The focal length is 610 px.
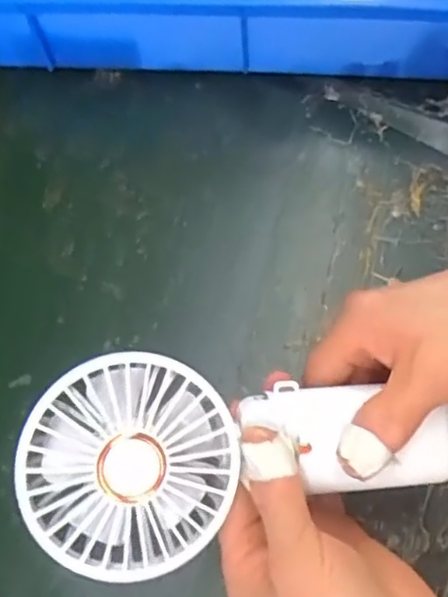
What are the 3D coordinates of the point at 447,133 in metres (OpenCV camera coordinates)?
(0.155, -0.114, 0.415)

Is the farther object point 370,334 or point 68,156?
point 68,156

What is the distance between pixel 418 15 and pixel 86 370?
0.973ft

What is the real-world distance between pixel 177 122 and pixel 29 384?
21.2 centimetres

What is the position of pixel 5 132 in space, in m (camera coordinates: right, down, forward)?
(-0.163, -0.125, 0.456)

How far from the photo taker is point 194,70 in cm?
45.5

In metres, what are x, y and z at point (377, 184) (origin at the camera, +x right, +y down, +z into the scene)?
(0.104, -0.077, 0.408)

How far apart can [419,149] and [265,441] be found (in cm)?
25.9

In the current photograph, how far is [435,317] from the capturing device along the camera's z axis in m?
0.248

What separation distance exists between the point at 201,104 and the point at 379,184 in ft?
0.476

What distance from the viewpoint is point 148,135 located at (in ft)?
1.452

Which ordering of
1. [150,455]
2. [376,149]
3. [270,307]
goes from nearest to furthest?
[150,455] → [270,307] → [376,149]

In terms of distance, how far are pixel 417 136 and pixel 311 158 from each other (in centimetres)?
7.5

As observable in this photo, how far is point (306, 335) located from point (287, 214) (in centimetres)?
8.4

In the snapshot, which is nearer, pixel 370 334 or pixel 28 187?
pixel 370 334

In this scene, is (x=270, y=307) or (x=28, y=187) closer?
(x=270, y=307)

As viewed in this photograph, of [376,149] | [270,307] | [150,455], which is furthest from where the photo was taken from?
[376,149]

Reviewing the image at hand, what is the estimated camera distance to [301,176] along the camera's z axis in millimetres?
414

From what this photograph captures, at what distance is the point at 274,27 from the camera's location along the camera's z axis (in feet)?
1.304

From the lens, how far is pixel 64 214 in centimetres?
41.6

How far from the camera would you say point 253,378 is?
0.360 meters

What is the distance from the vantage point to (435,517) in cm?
32.2

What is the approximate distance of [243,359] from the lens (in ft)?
1.208
